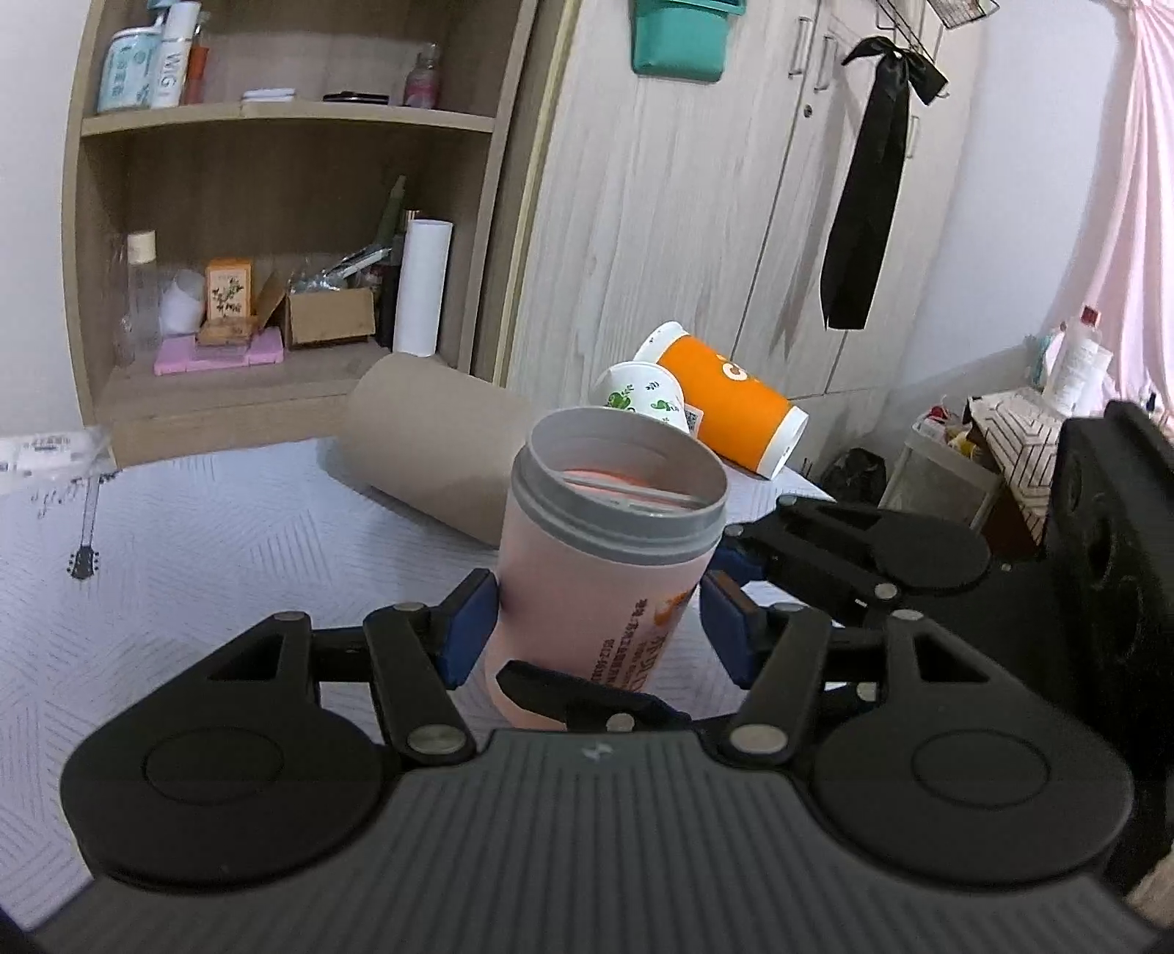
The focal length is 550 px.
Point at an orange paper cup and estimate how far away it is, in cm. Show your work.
Location: (739, 419)
Opposite edges: (640, 348), (790, 452)
Size in pixels = sqrt((790 - 640)^2 + (452 - 348)^2) = 183 px
Physical size: about 14.2 cm
Distance from the camera = focal length * physical size / size in pixels = 550 * 14.2 / 183 = 42.7 cm
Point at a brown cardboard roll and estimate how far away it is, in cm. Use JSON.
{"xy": [434, 435], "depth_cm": 25.0}
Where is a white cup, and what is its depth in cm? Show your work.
Location: (646, 389)
Opposite edges: (600, 376), (683, 402)
Size in pixels = sqrt((683 - 600)^2 + (402 - 376)^2) = 87 px
Physical size: about 5.9 cm
Distance from the camera = focal length * physical size / size in pixels = 550 * 5.9 / 87 = 37.3 cm
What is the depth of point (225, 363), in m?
0.55
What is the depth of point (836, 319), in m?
0.78
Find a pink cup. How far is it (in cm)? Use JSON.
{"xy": [577, 558], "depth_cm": 12.6}
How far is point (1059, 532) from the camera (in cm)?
11.2
